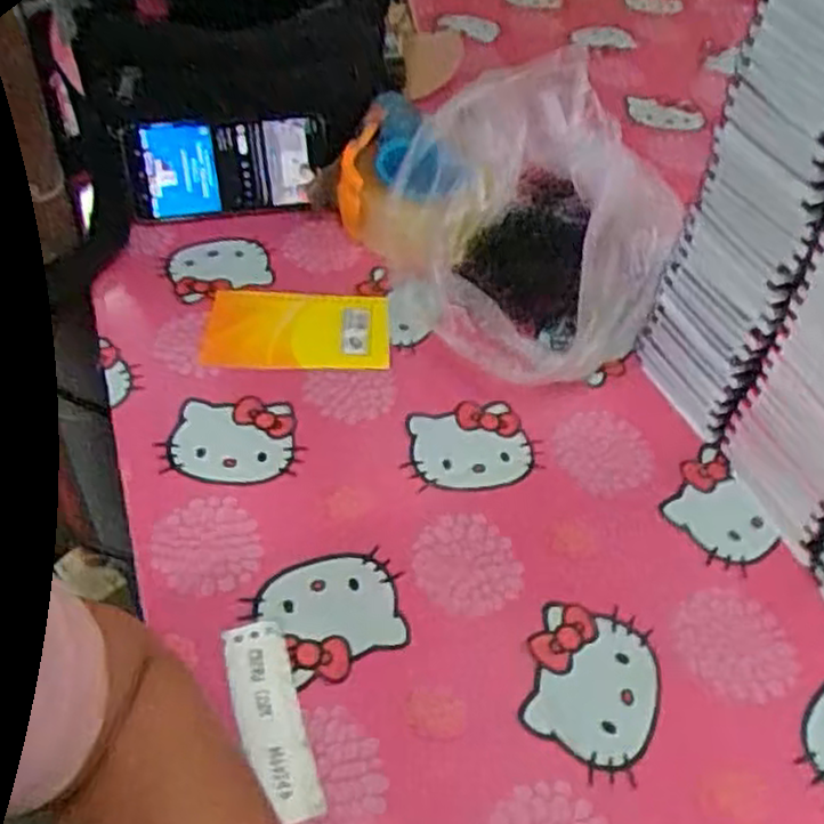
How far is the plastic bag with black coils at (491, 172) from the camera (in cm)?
68.4
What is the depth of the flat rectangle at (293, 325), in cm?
63.7
